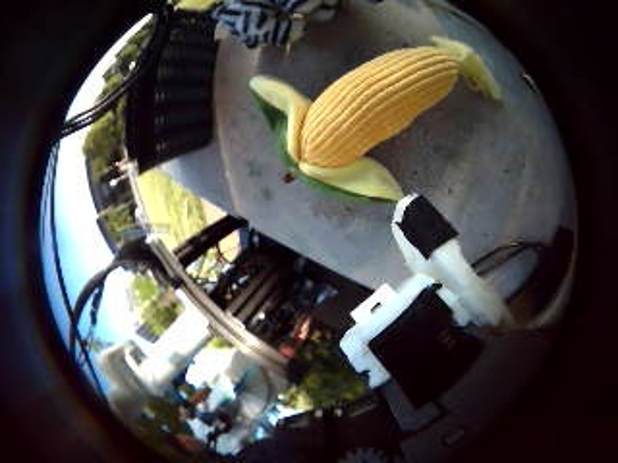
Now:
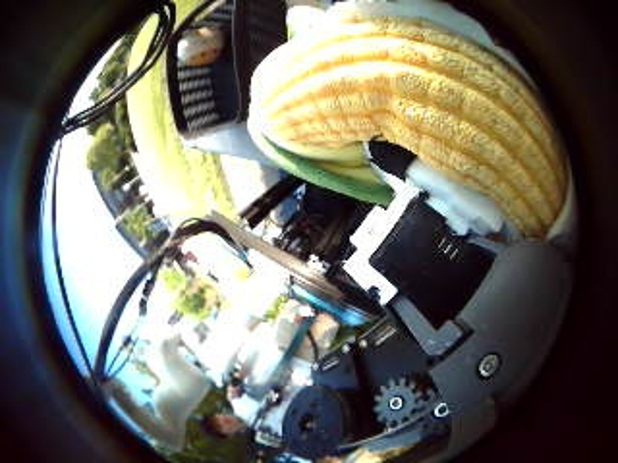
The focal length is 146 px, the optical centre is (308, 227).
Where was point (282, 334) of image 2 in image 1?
[235, 367]
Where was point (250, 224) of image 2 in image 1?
[181, 262]
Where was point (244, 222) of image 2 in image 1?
[177, 259]
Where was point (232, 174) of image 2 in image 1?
hidden
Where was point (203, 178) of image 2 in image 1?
[180, 192]
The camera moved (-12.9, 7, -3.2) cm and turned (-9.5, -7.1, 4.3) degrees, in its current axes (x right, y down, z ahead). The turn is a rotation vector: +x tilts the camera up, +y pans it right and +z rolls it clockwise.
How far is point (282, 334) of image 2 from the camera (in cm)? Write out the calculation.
In image 1: (235, 367)
Lens distortion: too large to triangulate
Depth by eye ≈ 76.8 cm
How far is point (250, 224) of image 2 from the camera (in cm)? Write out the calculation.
In image 1: (181, 262)
Lens distortion: too large to triangulate
Depth by eye ≈ 39.5 cm
